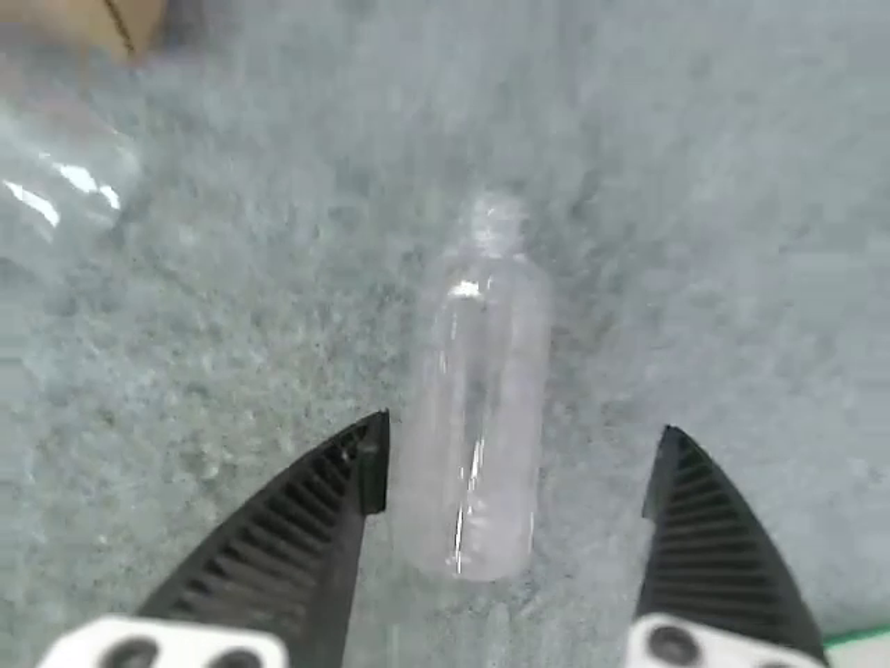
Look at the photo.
> Which way would a fan aimed from the bottle at (467,452) at the grey felt push the air, left or right as seen by the camera?
right
> If a tracker's offset is estimated x minus true x (rightward positive), and it put the estimate on the bottle at (467,452) when the truth was the grey felt, is the offset negative or positive?
negative
> Suppose the photo is turned upside down. Does the bottle at (467,452) end up nearer the bottom than the grey felt?
no
> Going from the top of the image toward the bottom, which do you get to later: the grey felt or the bottle at (467,452)?
the bottle
